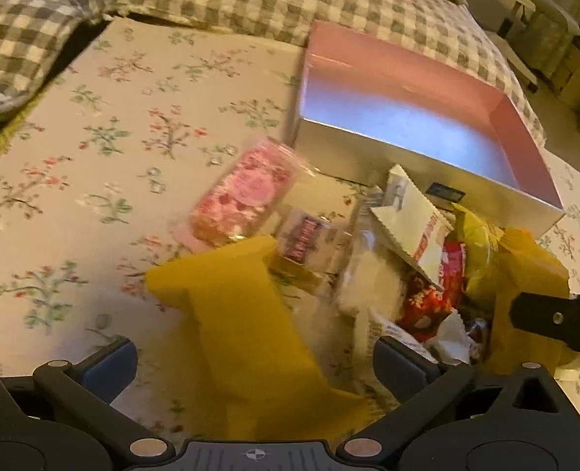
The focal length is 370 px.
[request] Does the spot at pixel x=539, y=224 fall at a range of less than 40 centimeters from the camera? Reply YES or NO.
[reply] YES
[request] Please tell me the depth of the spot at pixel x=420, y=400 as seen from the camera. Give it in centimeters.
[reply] Close to 7.6 centimeters.
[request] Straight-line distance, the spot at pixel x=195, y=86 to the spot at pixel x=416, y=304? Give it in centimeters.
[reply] The distance is about 25.1 centimeters.
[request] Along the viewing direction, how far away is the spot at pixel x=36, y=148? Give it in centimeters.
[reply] Close to 22.3 centimeters.
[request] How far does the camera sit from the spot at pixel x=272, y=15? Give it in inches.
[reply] It's about 14.3 inches away.
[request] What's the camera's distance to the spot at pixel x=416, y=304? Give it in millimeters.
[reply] It's roughly 209 millimeters from the lens.
